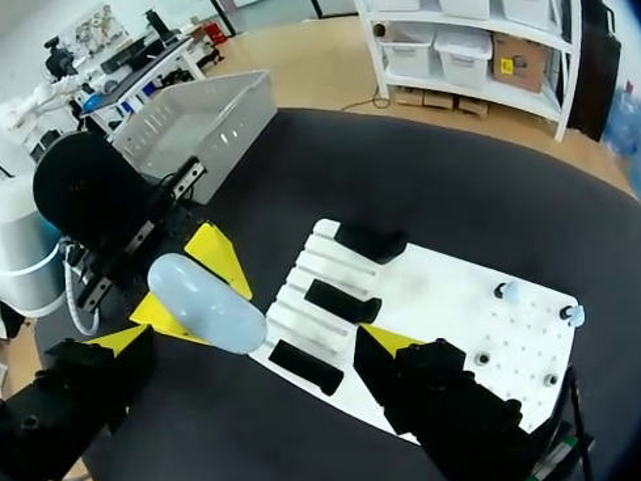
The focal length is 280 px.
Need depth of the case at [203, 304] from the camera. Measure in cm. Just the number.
9.5
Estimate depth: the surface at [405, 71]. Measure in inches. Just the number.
52.4
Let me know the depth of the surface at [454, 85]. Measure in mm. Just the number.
1226
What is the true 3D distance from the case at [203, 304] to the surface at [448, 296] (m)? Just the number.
0.202
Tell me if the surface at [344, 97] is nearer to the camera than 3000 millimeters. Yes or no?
yes
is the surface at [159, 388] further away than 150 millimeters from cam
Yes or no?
yes
